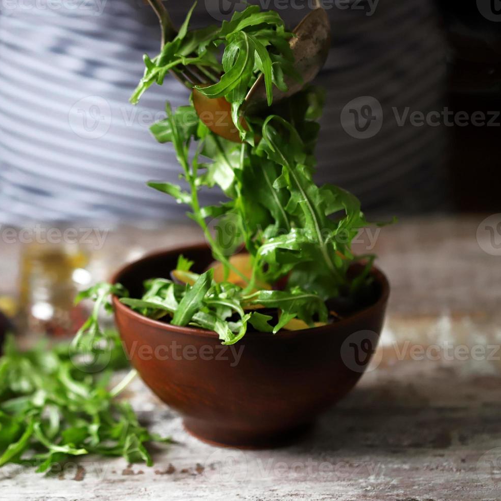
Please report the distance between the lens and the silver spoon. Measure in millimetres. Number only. 573
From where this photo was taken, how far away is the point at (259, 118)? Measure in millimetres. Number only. 584
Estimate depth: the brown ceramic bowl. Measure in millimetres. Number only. 581
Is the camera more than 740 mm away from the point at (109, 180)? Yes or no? Yes.
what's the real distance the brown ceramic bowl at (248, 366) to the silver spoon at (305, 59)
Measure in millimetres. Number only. 155
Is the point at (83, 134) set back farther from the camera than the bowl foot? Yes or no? Yes.
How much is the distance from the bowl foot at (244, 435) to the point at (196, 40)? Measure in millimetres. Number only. 209
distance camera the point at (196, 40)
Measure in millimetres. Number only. 585
